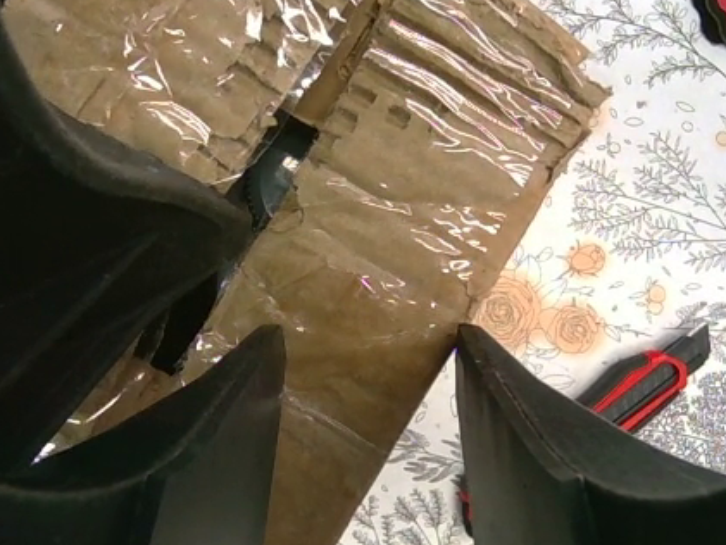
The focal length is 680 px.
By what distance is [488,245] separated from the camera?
0.15 meters

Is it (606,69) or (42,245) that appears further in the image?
(606,69)

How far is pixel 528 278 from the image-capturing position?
14.71 inches

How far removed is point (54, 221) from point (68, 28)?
0.235 ft

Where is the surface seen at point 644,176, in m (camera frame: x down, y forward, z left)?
(-0.054, 0.377, -0.158)

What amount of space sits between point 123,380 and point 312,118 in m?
0.07

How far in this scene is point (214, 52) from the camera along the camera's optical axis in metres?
0.14

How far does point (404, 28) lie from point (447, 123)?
0.02 metres

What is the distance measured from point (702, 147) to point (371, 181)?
0.990 ft

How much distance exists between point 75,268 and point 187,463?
0.109 ft

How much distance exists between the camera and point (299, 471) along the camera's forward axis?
15.3cm

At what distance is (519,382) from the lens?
0.352 feet

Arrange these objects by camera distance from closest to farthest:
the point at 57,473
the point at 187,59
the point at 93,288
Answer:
the point at 57,473 → the point at 93,288 → the point at 187,59

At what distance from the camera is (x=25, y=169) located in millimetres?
70

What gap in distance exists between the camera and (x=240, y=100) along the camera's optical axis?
13.6 centimetres

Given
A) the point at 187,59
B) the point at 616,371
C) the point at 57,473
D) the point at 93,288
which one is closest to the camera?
the point at 57,473

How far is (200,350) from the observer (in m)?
0.15

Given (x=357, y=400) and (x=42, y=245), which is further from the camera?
(x=357, y=400)

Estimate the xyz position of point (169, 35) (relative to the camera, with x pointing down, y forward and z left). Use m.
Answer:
(-0.047, 0.134, 0.039)

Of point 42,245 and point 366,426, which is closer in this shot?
point 42,245

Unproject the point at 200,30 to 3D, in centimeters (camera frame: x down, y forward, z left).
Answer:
(-4.9, 13.5, 3.2)

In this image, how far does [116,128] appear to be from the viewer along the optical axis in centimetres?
13.6

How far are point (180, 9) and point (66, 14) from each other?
0.02 metres
